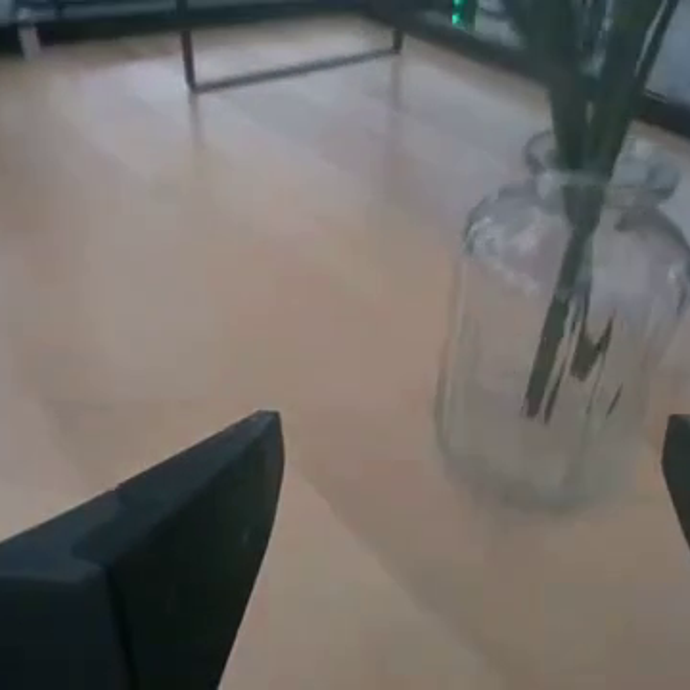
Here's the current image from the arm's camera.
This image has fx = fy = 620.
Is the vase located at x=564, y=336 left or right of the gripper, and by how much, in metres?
0.024m to the right.
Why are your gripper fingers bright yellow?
They aren't yellow; they're black.
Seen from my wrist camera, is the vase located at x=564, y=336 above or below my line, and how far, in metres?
0.004m up.
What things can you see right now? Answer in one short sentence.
I can see a clear glass vase holding green stems, a light wooden surface, a thin dark metal frame and my two black gripper fingers.
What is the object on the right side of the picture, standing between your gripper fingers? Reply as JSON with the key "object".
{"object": "clear glass vase with green stems"}
